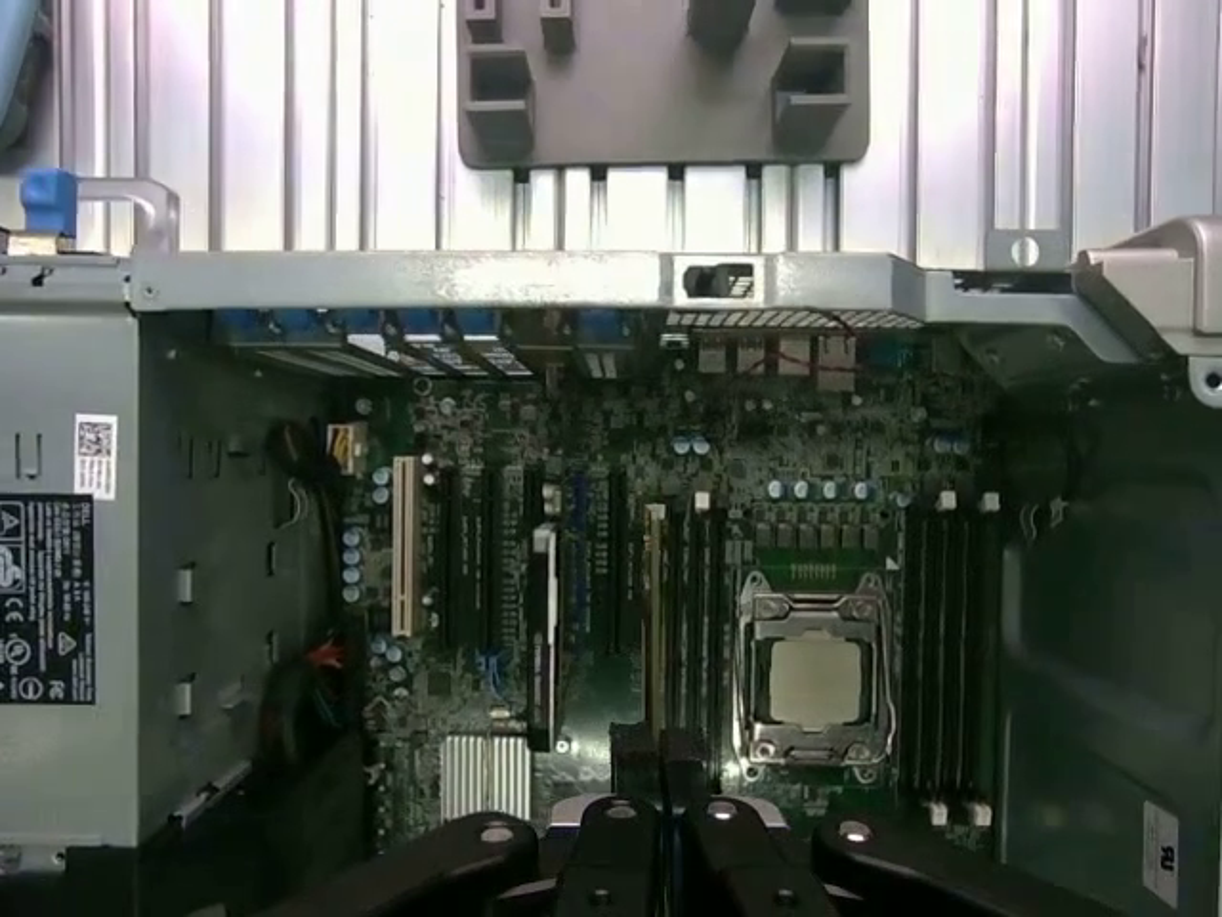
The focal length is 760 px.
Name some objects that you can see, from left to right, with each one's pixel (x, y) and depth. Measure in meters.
- grey plastic part: [615, 83]; 0.380 m
- green motherboard: [779, 564]; 0.368 m
- grey plastic part: [1159, 289]; 0.219 m

